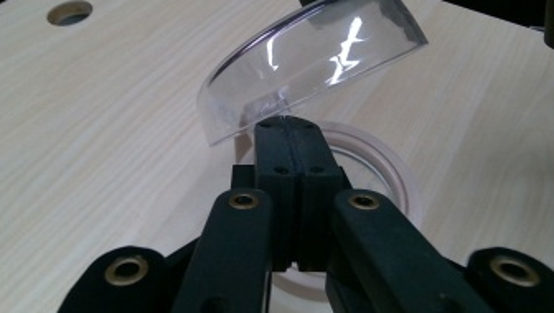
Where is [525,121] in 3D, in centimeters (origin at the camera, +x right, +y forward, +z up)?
(20.2, 30.0, 2.9)

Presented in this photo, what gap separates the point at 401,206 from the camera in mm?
148

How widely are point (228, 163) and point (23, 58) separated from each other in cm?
24.4

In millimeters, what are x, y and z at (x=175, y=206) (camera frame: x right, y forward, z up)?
(-71, 249, -35)

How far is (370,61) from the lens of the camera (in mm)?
125

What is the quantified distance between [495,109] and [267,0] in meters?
0.251

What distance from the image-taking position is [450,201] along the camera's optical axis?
0.842 feet

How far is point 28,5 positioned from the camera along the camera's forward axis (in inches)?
15.20

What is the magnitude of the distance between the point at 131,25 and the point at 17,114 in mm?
144

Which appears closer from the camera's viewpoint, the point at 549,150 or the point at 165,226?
the point at 165,226

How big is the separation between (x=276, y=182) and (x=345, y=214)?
0.061 feet

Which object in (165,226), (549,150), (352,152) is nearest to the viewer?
(352,152)

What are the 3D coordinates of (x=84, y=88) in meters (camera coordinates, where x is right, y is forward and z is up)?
(-0.174, 0.313, 0.062)

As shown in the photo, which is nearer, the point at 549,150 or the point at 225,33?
the point at 549,150

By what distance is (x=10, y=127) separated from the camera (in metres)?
0.285

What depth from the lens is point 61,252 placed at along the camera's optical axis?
0.227m

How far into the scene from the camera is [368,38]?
125 millimetres

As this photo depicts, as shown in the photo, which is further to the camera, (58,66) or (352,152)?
(58,66)

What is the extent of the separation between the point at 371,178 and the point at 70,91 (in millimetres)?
276

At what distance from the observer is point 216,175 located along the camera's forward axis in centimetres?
26.4

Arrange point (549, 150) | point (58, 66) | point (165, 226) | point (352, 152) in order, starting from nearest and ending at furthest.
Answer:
point (352, 152) < point (165, 226) < point (549, 150) < point (58, 66)

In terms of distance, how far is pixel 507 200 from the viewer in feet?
0.847

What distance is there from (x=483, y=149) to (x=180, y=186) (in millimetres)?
233
